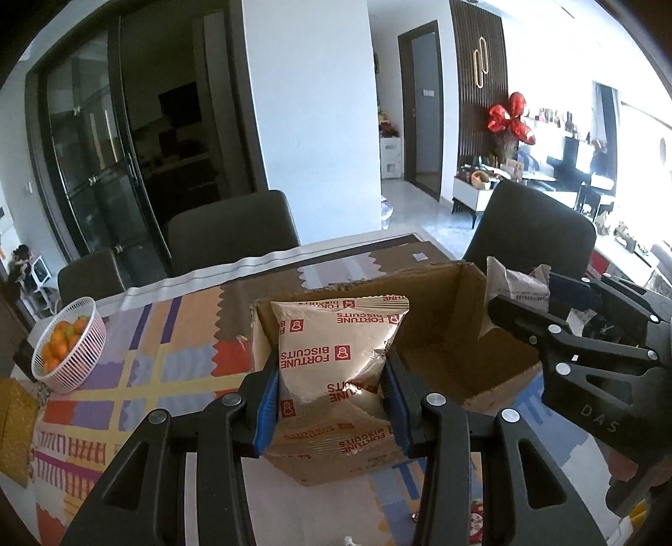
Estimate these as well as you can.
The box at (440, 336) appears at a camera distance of 33 cm.
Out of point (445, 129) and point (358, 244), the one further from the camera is point (445, 129).
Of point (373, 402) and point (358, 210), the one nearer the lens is point (373, 402).
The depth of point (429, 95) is 244 cm.
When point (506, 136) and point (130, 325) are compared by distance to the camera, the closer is point (130, 325).
